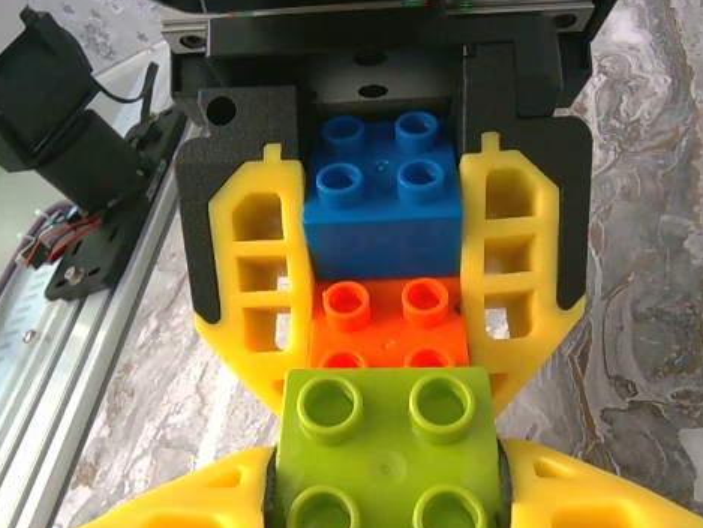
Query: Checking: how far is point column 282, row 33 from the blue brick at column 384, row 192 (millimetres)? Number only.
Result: 37
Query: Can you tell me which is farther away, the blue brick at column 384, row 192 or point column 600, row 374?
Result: point column 600, row 374
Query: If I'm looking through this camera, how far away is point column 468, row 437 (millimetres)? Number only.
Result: 82
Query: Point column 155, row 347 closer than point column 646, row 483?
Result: Nope.
